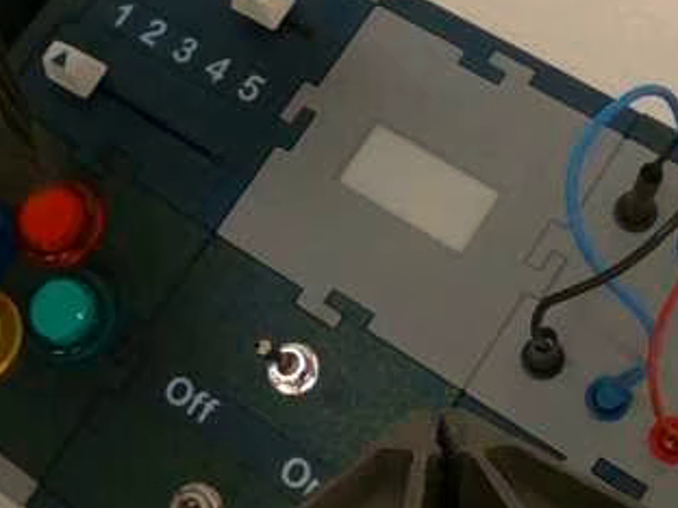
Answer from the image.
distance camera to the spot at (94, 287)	31 centimeters.
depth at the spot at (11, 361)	31 centimeters.
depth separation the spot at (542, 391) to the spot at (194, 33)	6 centimeters.
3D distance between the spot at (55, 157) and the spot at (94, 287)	5 centimeters.
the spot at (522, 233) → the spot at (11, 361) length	18 centimeters.
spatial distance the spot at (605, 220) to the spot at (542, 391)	6 centimeters.
